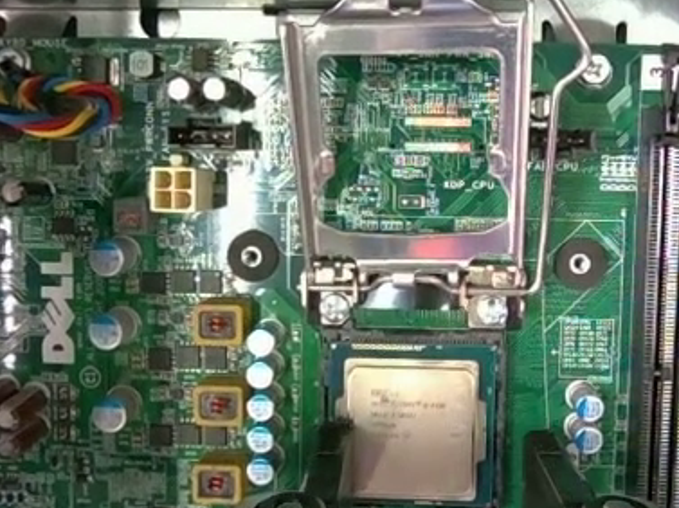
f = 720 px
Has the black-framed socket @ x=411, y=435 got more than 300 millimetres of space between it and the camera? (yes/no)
no

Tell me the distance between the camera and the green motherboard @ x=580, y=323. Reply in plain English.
The green motherboard @ x=580, y=323 sits about 161 millimetres away.

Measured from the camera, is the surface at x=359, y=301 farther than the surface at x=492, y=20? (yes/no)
yes

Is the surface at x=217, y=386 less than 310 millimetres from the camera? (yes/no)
yes

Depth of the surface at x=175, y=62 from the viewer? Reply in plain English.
166 millimetres from the camera.

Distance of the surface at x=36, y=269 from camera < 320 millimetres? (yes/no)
yes

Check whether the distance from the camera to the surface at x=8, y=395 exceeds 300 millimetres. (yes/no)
no

